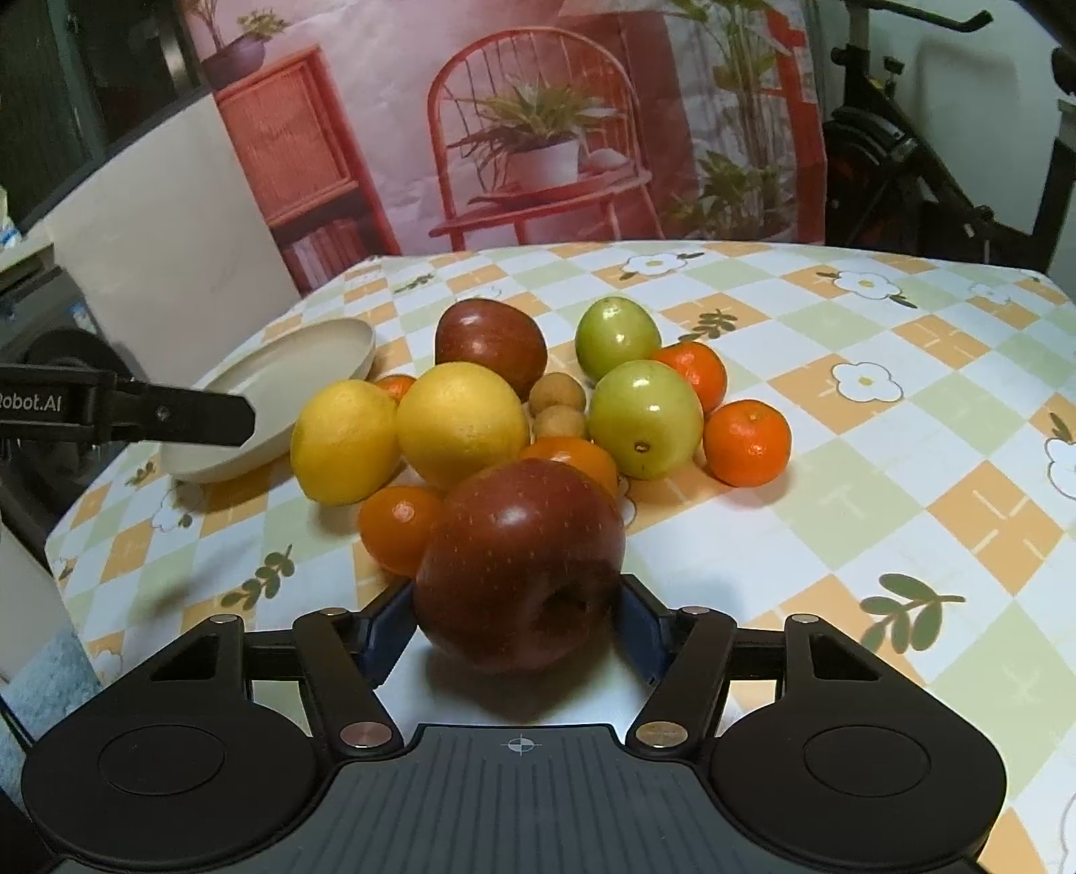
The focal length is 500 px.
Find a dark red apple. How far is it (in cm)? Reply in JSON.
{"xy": [517, 581], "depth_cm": 11.5}
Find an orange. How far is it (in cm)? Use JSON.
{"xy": [745, 438], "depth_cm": 17.9}
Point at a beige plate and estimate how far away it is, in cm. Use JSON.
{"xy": [278, 377], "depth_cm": 40.3}
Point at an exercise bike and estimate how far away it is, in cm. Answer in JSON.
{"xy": [891, 198], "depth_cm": 81.4}
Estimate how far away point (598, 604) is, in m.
0.13
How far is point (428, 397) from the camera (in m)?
0.21
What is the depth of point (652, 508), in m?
0.20
